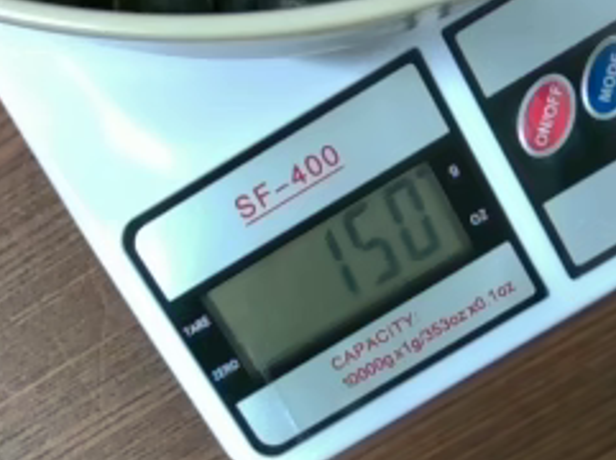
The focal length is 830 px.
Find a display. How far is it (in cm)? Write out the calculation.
Position in the image: (320, 284)
Edges: (233, 339), (448, 205)
Apparent size = √((448 - 233)² + (339 - 205)²) = 253 px
Actual size ≈ 5.0 cm
Depth = focal length × actual size / apparent size = 830 × 5.0 / 253 = 16.4 cm
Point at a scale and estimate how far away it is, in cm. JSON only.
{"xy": [361, 210], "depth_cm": 16.3}
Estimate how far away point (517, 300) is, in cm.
16.8
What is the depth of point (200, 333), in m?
0.166
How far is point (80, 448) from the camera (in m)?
0.188
